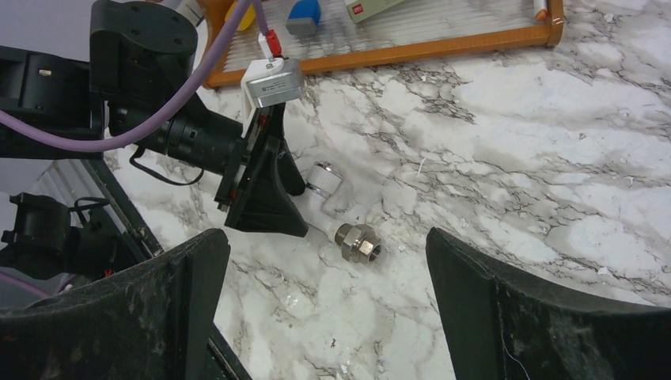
Q1. Which is farther away in this picture, the spot at pixel column 236, row 319 or the spot at pixel column 179, row 220?
A1. It's the spot at pixel column 179, row 220.

Q2. Quick one: depth of the spot at pixel column 236, row 62?
A2. Its depth is about 570 mm.

Q3. The spot at pixel column 179, row 220 is how far from the spot at pixel column 236, row 319?
A3. Roughly 177 mm in a straight line.

Q4. Would you say the spot at pixel column 161, row 17 sits under 600 mm away from the camera?
A4. Yes

